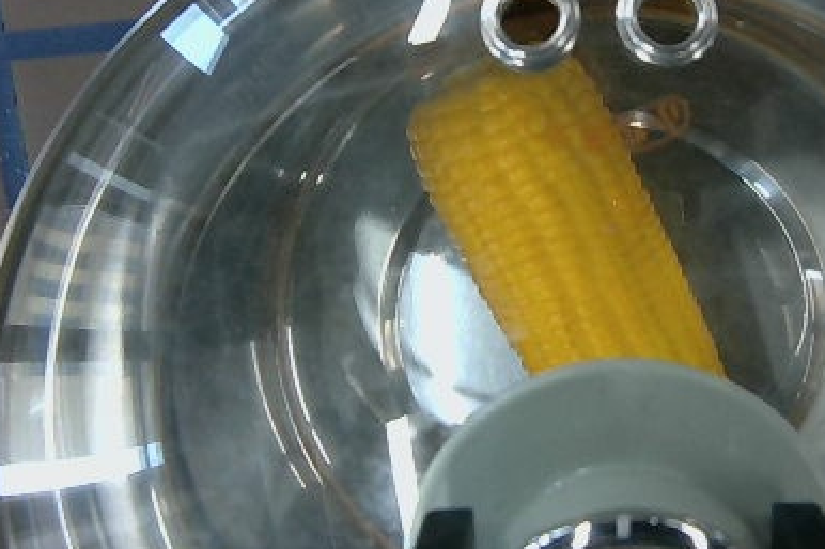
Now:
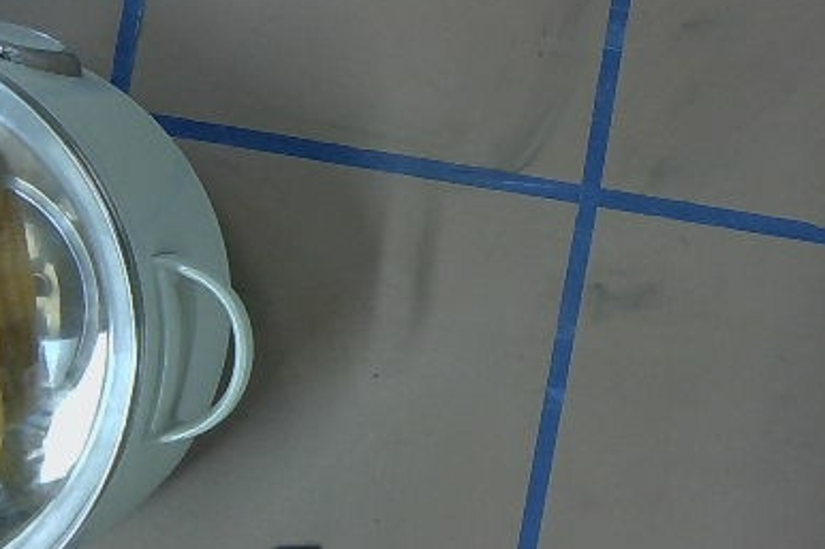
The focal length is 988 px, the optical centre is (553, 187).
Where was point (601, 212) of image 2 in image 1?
out of view
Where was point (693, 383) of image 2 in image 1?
out of view
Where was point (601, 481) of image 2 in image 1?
out of view
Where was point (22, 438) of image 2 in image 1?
hidden
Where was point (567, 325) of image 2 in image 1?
out of view
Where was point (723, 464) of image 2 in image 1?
out of view
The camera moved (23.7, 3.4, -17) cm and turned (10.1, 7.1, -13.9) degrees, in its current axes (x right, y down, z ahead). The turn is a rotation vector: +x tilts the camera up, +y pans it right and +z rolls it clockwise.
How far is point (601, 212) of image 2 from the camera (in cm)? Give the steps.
Match in image 1: out of view, so can't triangulate
Estimated depth: about 50.9 cm
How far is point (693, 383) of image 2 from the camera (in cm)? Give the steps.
Match in image 1: out of view, so can't triangulate
Estimated depth: about 51.3 cm
